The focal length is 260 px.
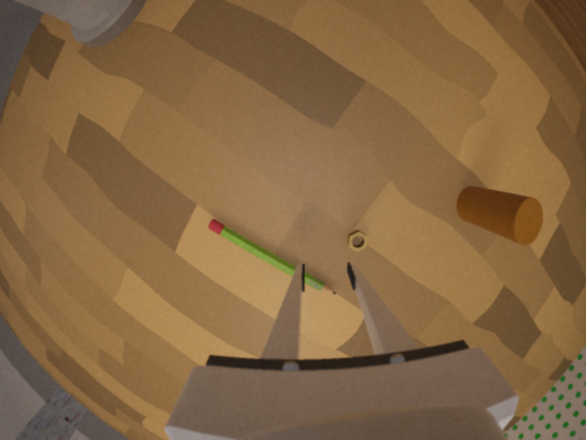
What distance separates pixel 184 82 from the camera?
161 millimetres

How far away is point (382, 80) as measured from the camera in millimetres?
154

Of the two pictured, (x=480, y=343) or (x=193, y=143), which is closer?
(x=193, y=143)

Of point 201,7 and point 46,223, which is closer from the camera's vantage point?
point 201,7

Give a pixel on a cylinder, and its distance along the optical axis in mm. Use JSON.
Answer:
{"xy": [502, 213], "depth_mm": 116}

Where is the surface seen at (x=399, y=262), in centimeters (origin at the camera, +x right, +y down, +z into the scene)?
(8.1, 3.3, 18.2)

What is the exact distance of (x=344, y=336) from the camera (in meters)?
0.198

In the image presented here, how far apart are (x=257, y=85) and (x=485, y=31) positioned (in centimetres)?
20.7

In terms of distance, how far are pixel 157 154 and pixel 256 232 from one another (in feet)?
0.321

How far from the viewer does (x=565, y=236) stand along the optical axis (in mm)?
168

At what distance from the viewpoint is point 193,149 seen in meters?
0.171

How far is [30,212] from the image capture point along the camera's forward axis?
192 millimetres

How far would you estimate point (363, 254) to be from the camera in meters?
0.182

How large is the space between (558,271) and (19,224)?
66.9 centimetres

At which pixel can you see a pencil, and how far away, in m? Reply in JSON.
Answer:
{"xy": [265, 255], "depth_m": 0.177}

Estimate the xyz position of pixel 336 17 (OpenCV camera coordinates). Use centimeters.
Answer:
(2.9, -14.9, 14.5)

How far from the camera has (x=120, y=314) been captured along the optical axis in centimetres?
20.8

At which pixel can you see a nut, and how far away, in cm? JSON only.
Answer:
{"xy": [359, 246], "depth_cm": 17.7}

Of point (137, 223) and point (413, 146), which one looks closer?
point (413, 146)

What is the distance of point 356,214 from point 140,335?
239mm
